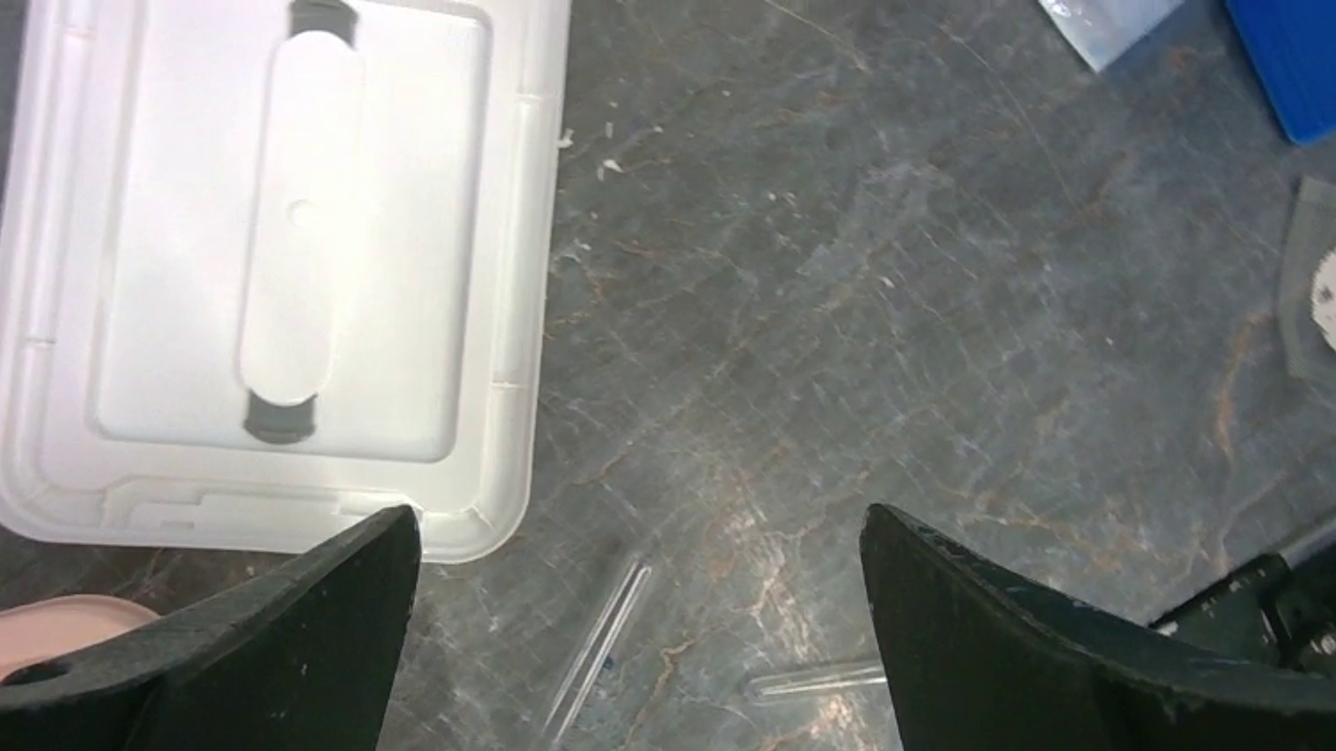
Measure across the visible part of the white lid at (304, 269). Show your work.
Actual size ≈ 22.1 cm
Edges: (0, 246), (543, 288)
Size in the image = sqrt((543 - 0)^2 + (288 - 246)^2) = 545 px
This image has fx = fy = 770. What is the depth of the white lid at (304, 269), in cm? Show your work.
Distance = focal length * actual size / size in the image = 770 * 22.1 / 545 = 31.2 cm
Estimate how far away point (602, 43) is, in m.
0.371
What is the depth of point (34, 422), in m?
0.311
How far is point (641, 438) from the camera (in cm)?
36.2
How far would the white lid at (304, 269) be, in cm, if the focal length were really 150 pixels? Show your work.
Distance = focal length * actual size / size in the image = 150 * 22.1 / 545 = 6.1 cm
